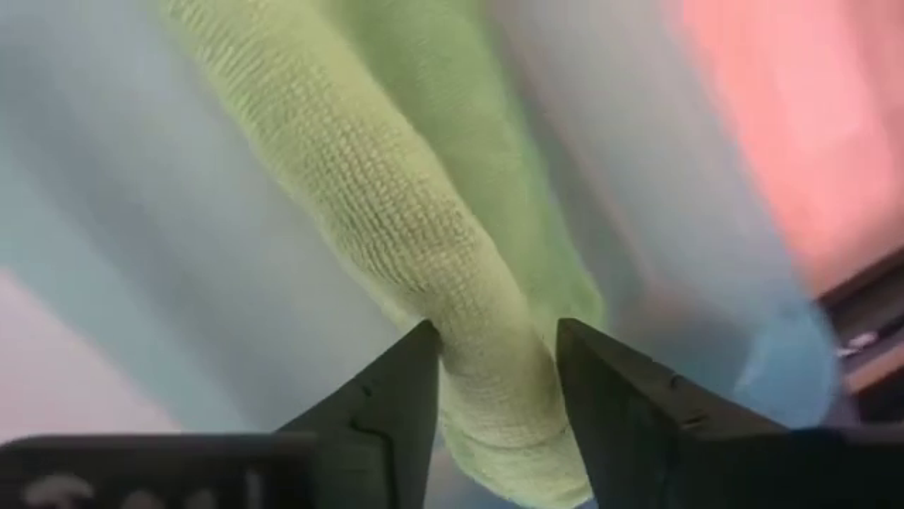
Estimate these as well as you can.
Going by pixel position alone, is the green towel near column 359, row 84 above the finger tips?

Yes

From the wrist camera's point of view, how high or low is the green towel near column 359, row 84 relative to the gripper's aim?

Up by 56 mm

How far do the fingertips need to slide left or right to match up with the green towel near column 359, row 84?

Left by 32 mm

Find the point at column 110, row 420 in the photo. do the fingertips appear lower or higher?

Higher

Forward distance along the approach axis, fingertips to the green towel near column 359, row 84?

14 mm

